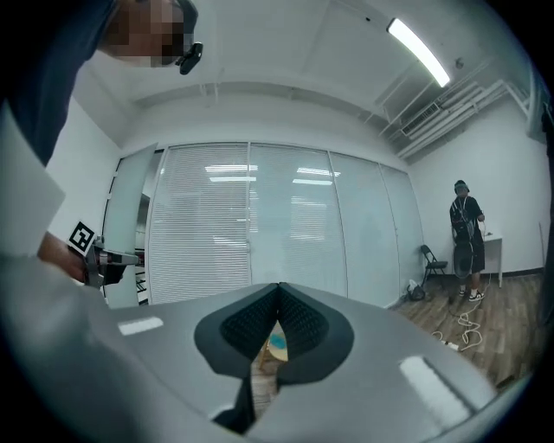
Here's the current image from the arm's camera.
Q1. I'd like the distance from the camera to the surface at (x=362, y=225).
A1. The depth is 60.7 in.

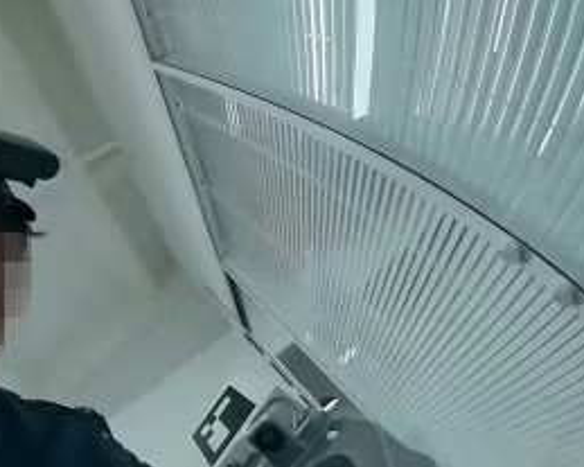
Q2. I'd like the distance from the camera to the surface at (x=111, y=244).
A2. The depth is 96.3 in.

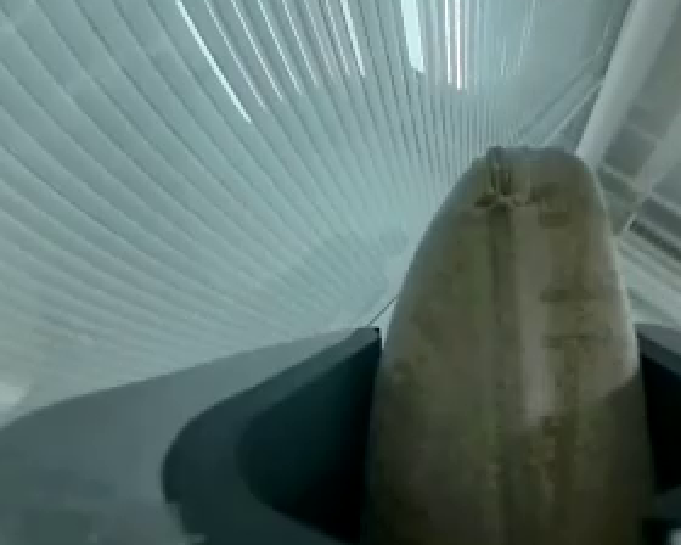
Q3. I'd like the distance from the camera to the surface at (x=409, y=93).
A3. The depth is 18.9 in.

